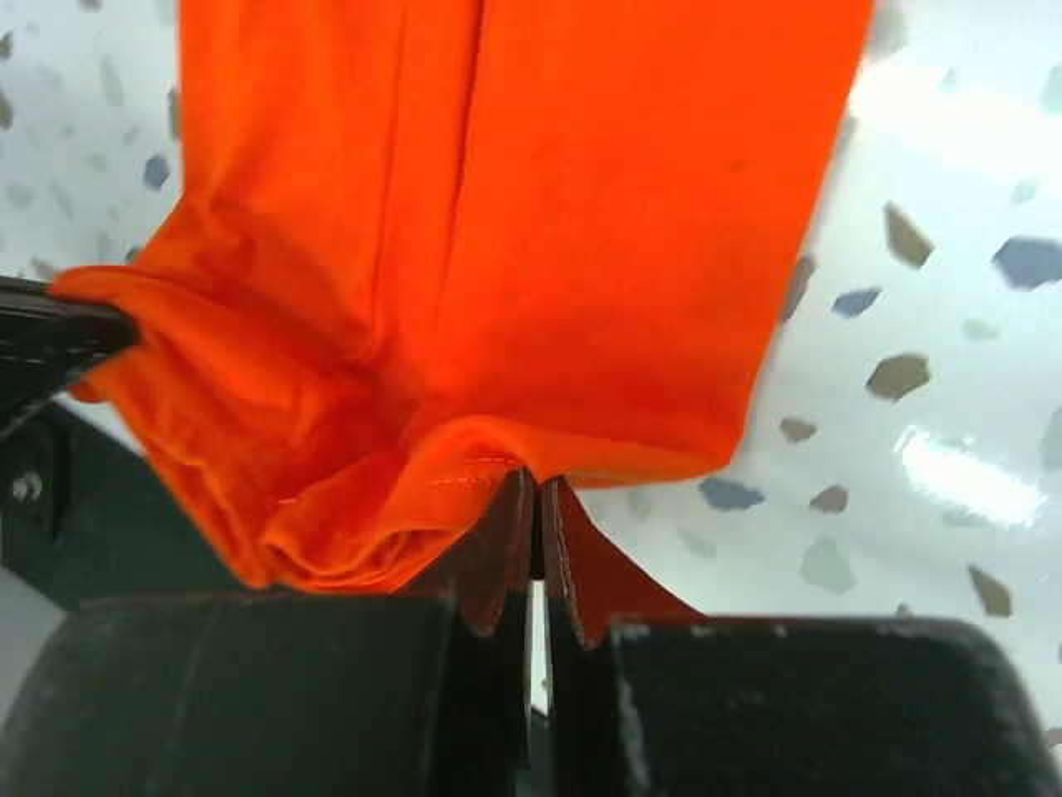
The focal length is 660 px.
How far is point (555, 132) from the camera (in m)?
0.188
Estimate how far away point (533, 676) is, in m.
0.115
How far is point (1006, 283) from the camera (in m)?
0.166
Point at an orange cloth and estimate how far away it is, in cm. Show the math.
Location: (477, 239)
Endpoints: (63, 295), (782, 295)
Apparent size = 782 - 63 = 719 px
Physical size ≈ 21.9 cm
Distance from the camera = focal length * physical size / apparent size = 660 * 21.9 / 719 = 20.1 cm
